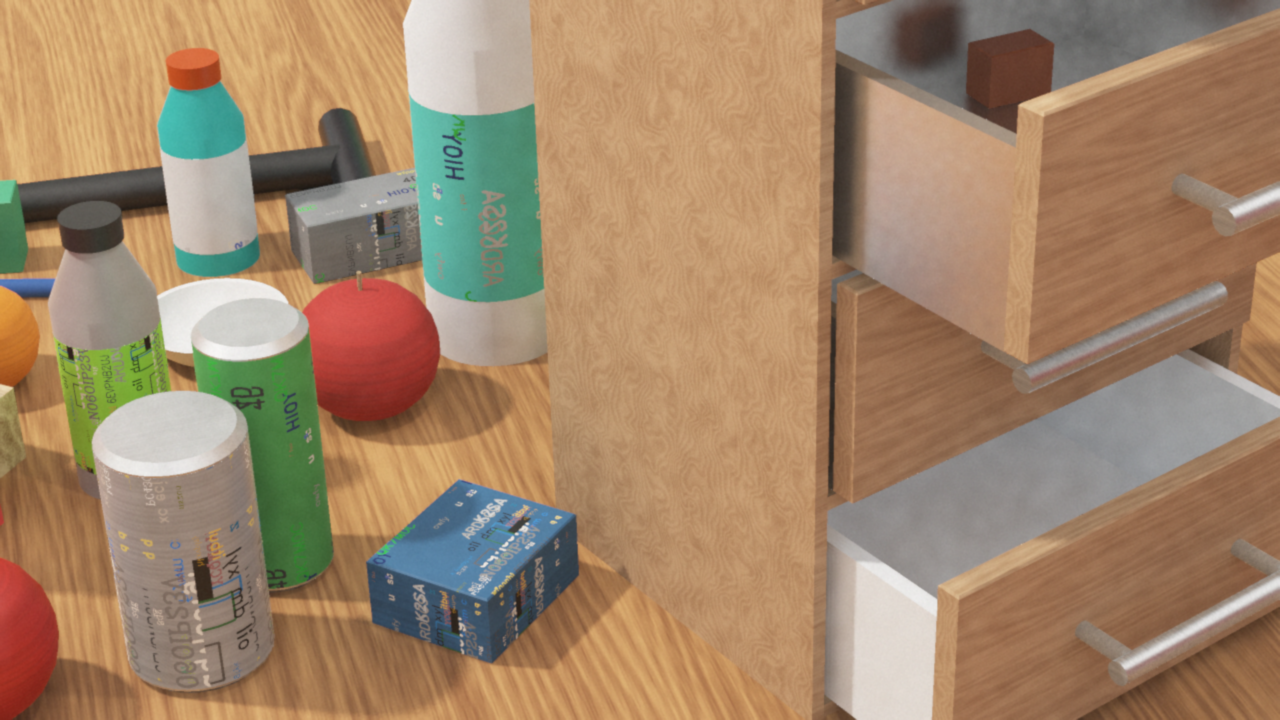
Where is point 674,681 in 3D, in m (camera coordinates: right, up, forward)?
(0.015, -0.143, 1.058)

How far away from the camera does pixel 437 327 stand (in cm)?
130.4

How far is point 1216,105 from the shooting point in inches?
33.64

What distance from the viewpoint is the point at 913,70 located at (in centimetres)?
104.2

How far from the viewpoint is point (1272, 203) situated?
2.752 feet

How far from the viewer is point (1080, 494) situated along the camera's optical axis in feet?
3.806

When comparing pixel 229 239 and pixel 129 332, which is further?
pixel 229 239

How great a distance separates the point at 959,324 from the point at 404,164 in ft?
2.315

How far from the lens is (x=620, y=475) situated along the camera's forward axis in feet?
3.600

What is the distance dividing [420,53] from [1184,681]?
0.491 meters

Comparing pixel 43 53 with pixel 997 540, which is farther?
pixel 43 53

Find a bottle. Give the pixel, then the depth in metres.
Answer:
[102, 327], 1.143 metres

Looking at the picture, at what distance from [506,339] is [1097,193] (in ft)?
1.692

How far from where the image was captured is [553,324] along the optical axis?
3.617 feet

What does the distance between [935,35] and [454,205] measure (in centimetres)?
31.6

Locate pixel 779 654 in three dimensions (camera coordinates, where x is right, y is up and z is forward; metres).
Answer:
(0.061, -0.128, 1.033)

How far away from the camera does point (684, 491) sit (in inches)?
41.51

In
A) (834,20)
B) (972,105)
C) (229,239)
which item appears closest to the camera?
(834,20)
